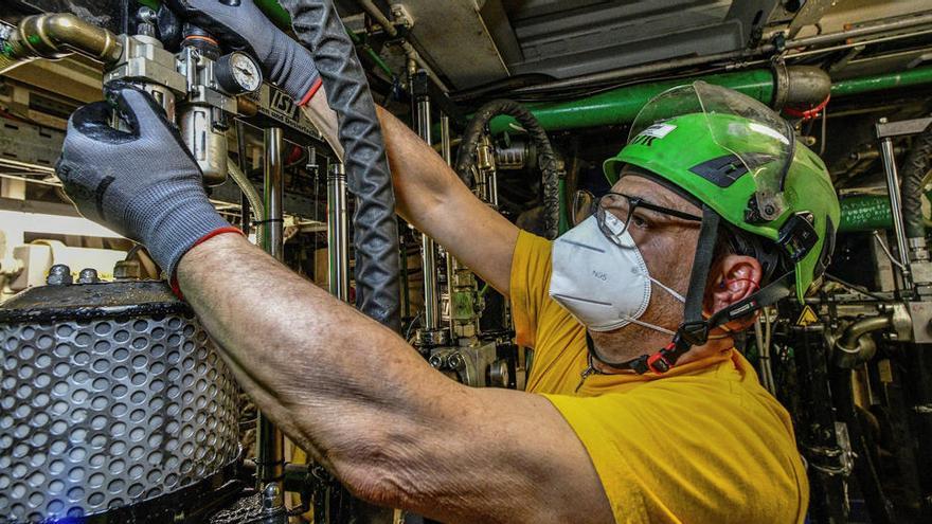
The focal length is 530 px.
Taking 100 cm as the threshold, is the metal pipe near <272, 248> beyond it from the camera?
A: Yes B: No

B: No

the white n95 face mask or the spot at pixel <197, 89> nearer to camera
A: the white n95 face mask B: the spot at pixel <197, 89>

B: the spot at pixel <197, 89>

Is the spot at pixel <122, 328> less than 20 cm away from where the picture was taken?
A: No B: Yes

A: No

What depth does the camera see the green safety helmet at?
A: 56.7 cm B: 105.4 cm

A: 56.7 cm

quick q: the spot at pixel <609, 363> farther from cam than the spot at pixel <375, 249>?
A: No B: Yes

B: Yes

